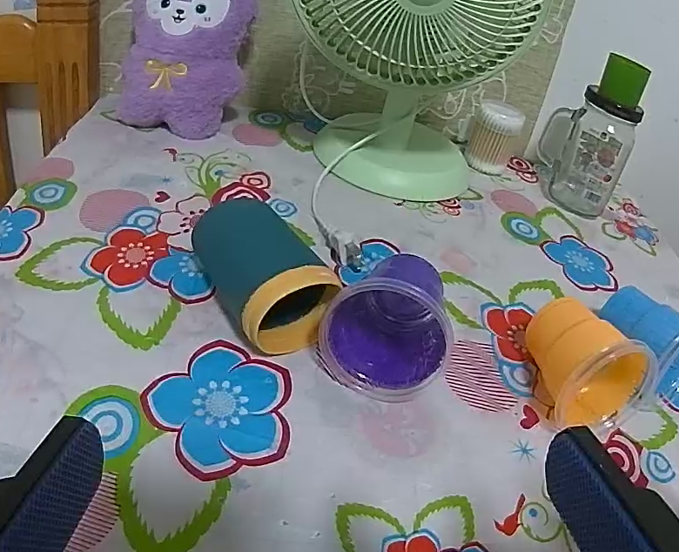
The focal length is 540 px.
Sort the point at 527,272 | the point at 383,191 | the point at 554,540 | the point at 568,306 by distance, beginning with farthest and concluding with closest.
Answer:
the point at 383,191
the point at 527,272
the point at 568,306
the point at 554,540

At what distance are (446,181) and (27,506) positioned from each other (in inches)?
20.18

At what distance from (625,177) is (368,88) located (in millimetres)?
413

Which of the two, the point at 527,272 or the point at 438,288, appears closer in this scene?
the point at 438,288

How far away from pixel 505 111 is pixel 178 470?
51.8cm

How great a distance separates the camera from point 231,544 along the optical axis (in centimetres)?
23.2

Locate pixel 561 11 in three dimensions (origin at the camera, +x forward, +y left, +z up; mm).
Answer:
(567, -279, 326)

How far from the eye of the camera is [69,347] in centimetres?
30.1

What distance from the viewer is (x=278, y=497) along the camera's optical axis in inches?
10.14

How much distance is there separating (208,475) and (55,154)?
37.6cm

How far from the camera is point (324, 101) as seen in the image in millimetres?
637

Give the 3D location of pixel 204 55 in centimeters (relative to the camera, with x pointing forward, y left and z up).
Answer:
(49.8, 13.6, 22.4)

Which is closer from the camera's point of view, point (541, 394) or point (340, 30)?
point (541, 394)

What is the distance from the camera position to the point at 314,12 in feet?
1.33

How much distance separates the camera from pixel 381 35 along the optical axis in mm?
394

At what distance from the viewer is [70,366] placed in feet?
0.95

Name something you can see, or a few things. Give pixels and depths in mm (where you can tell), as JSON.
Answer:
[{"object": "small cotton-swab tub", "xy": [493, 135], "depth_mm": 589}, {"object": "worktop", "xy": [278, 541], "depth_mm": 239}, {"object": "glass jar", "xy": [592, 147]}, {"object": "blue cup", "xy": [653, 321], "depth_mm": 330}, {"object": "teal cup", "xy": [262, 274], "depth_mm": 311}, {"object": "purple plush toy", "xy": [189, 43], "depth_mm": 486}]

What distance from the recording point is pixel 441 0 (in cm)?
36.5
